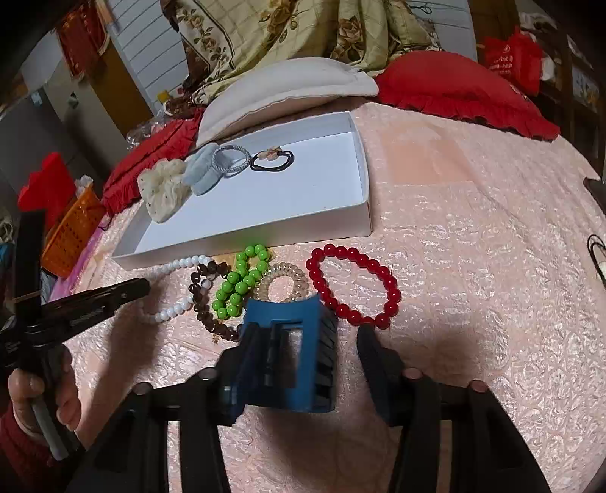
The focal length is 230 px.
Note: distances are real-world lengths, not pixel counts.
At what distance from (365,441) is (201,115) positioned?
0.595 meters

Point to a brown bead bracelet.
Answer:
(201, 296)

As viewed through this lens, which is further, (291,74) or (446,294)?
(291,74)

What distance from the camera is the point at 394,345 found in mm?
127

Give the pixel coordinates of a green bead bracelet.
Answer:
[239, 284]

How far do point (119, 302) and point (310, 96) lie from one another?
404 millimetres

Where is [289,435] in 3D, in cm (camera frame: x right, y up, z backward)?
(-0.9, -9.8, -11.2)

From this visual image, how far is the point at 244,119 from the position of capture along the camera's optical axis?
37.3 cm

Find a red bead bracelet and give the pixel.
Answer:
[352, 284]

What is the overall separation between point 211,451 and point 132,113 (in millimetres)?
1660

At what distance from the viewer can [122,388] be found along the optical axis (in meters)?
0.159

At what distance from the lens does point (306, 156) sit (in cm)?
27.3

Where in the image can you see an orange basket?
(72, 231)

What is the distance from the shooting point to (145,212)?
1.010 ft

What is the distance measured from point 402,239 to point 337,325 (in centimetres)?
8.1

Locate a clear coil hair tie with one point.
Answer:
(282, 281)

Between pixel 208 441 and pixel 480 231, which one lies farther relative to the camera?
pixel 480 231

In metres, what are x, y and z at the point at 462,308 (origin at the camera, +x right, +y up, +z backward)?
(0.100, -0.025, -0.123)

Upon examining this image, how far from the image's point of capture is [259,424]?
120 mm

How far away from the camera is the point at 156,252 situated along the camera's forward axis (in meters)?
0.220

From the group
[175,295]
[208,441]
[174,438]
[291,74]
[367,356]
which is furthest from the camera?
[291,74]

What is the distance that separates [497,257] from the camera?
0.130 m
